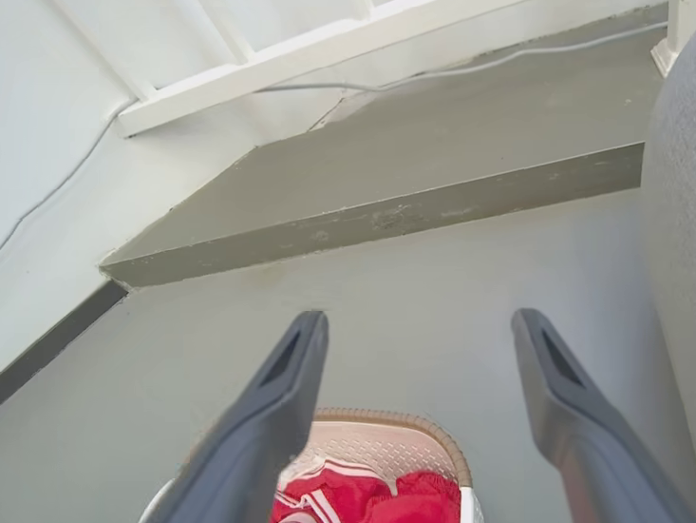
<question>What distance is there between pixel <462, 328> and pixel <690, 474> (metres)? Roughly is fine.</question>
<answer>0.27 metres</answer>
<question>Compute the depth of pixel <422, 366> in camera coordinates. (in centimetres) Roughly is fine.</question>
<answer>55 centimetres</answer>
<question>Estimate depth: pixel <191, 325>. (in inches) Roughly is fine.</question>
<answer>31 inches</answer>
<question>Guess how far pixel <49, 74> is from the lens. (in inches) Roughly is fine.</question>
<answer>29 inches</answer>
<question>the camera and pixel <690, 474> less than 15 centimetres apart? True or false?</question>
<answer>false</answer>
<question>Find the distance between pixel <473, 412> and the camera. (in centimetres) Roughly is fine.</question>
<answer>48 centimetres</answer>
